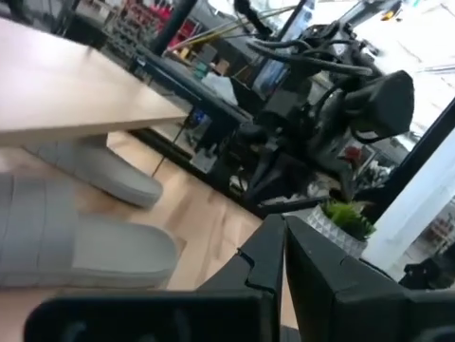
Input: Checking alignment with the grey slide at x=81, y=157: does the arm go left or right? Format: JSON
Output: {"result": "left"}
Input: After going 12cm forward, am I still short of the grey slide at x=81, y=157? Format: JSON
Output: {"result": true}
